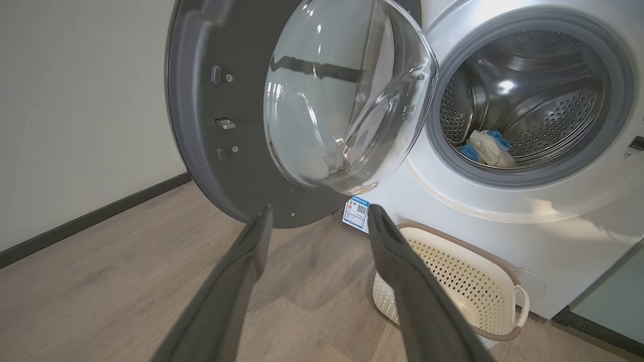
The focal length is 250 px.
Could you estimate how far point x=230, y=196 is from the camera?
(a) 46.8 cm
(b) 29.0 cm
b
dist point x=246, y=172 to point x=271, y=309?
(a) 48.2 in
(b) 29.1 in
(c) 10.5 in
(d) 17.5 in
d
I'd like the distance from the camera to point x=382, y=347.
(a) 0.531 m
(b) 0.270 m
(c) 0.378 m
a
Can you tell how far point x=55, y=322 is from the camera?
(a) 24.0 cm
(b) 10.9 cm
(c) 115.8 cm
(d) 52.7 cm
d
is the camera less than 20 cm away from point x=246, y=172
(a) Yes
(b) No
b
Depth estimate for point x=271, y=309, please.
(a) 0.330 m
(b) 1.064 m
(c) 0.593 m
c
